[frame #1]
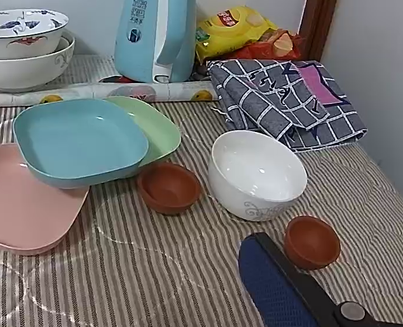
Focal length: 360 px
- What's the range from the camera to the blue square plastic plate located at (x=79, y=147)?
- 39.9 cm.
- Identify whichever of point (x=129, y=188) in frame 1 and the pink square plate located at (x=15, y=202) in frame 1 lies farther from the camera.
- Point (x=129, y=188) in frame 1.
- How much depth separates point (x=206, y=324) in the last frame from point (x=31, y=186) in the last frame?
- 5.6 cm.
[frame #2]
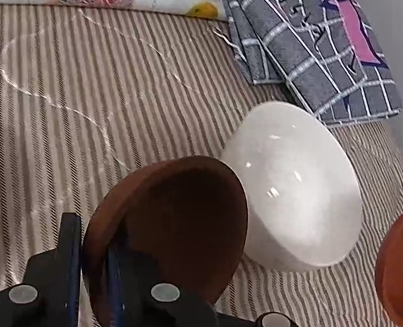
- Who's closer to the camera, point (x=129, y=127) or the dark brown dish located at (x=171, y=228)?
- The dark brown dish located at (x=171, y=228).
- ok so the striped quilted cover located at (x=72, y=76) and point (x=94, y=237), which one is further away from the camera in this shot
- The striped quilted cover located at (x=72, y=76).
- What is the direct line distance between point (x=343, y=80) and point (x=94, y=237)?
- 38.4 cm.
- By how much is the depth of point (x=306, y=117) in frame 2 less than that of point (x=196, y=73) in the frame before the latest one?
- 39.2 cm.
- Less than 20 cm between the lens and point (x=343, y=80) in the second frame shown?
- No.
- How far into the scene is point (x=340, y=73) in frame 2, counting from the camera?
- 40.5 cm.
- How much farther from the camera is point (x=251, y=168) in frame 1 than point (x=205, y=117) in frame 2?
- 15.9 cm.
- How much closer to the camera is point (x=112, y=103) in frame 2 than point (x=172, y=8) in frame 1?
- 21.6 cm.
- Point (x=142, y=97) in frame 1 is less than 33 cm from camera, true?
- No.
